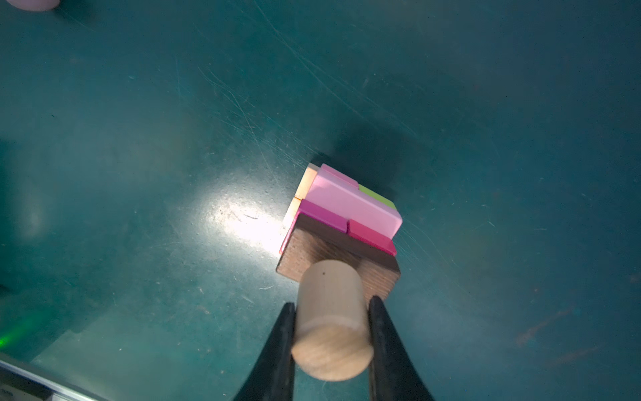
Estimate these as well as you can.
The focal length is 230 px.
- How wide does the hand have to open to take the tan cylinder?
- The span of the tan cylinder from edge to edge is 26 millimeters.
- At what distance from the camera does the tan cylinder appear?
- Measured from the camera, the tan cylinder is 78 millimeters away.
